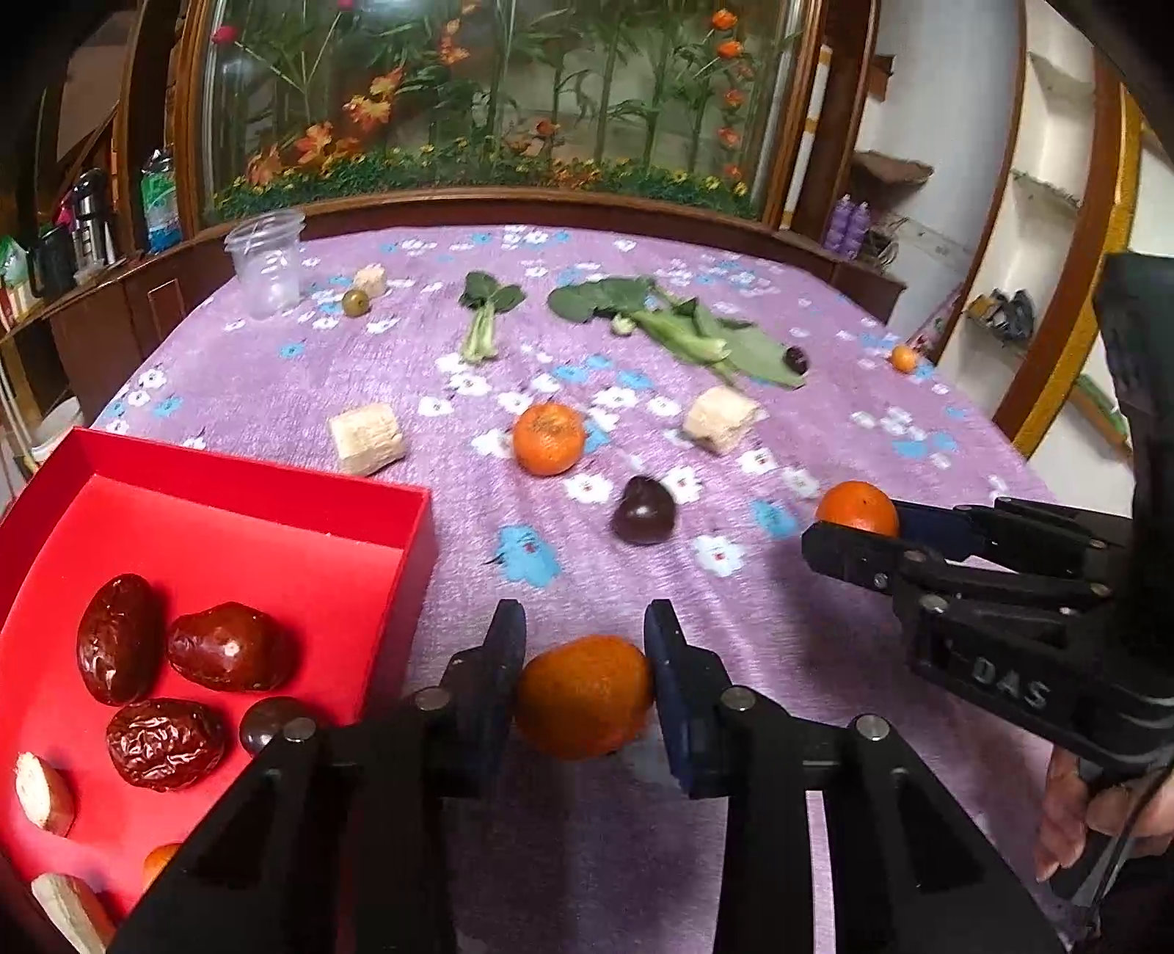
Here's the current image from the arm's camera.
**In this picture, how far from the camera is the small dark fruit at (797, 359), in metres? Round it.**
~0.33 metres

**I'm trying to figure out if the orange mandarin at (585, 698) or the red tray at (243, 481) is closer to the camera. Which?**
the orange mandarin

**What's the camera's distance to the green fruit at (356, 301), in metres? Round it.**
~0.30 metres

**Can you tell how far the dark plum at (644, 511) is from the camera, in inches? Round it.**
~7 inches

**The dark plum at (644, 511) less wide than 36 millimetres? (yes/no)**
yes

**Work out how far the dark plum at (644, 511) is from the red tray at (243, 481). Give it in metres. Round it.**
~0.16 metres

